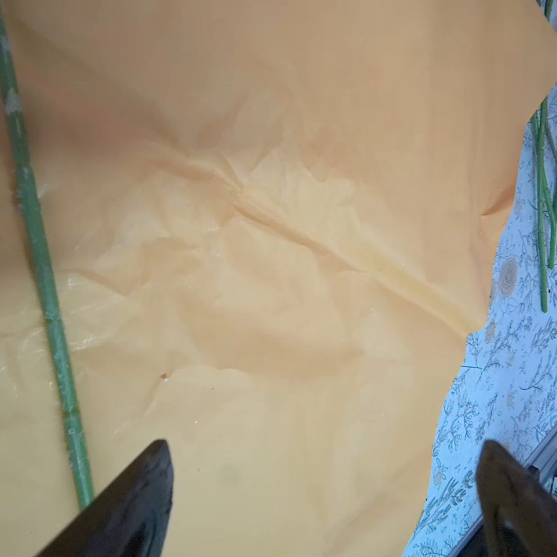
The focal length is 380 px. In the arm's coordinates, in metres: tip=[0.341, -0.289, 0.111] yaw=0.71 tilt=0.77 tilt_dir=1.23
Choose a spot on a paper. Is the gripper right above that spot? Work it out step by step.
Paper: at (291, 64)
Where the gripper would land: (180, 344)
Offset right in the picture: about 0.059 m
Offset up in the picture: about 0.122 m
Picture right, in the arm's axes = (cos(yaw), sin(yaw)) = (cos(0.71), sin(0.71)) = (0.758, 0.652)
Picture up, in the arm's axes = (-sin(yaw), cos(yaw)) = (-0.652, 0.758)
Move = offset right * picture right + offset up * picture up = 0.059 * (0.758, 0.652) + 0.122 * (-0.652, 0.758) = (-0.035, 0.131) m
Goal = tip + move = (0.341, -0.289) + (-0.035, 0.131) = (0.306, -0.158) m
Length of the move = sqrt((-0.035)^2 + 0.131^2) = 0.136 m
Lined up (within 0.02 m)? 0.136 >= 0.02, so no
